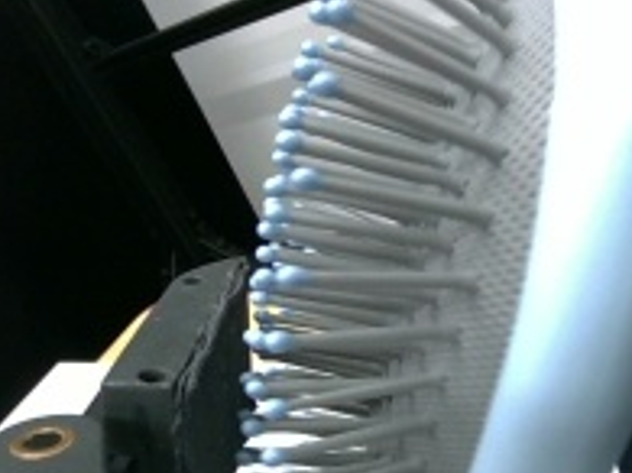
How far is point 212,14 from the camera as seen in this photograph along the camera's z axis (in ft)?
3.863

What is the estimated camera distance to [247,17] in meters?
1.139

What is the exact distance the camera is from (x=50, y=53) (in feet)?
4.483

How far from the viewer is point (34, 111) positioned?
1441 millimetres

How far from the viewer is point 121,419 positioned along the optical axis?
0.071 meters

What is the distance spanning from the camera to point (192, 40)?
1.222 m

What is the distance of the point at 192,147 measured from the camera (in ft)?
4.822

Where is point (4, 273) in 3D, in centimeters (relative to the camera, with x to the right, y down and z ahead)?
(-60.2, 7.4, 140.5)

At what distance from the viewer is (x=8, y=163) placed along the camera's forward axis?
141.0 cm

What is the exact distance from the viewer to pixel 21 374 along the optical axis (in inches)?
55.73
